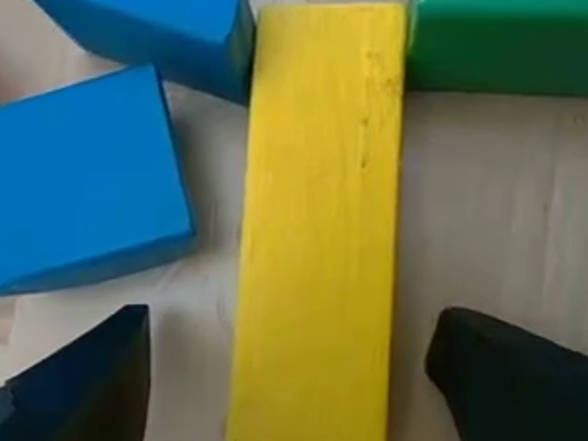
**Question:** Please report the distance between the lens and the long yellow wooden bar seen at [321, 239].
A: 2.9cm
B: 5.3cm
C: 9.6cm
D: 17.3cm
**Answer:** C

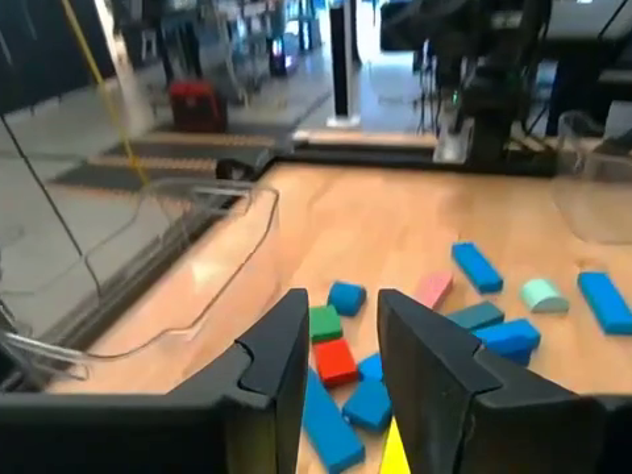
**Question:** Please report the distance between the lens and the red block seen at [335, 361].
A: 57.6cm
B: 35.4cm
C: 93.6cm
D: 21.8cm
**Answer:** B

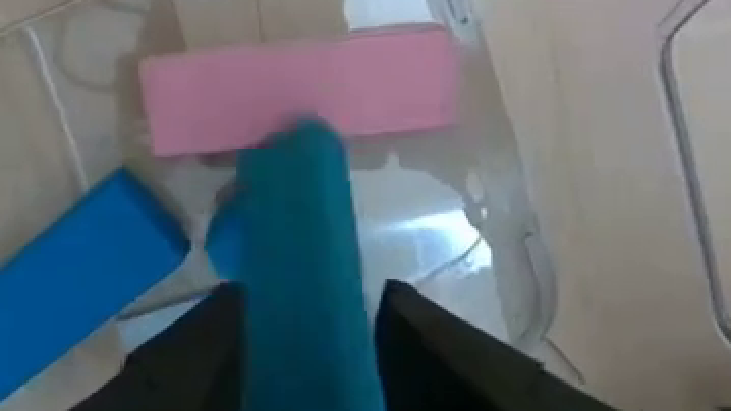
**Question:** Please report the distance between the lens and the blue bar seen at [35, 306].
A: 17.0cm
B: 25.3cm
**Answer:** A

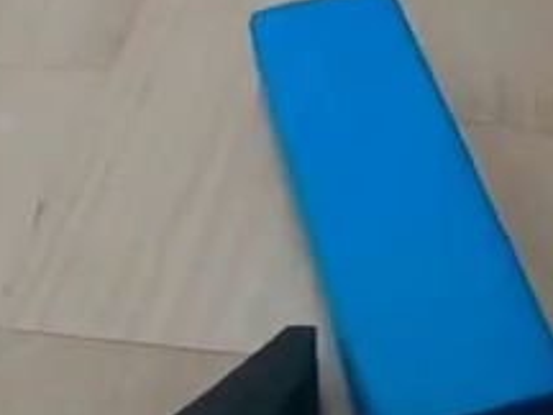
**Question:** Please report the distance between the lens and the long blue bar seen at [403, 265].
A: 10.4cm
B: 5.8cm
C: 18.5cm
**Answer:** A

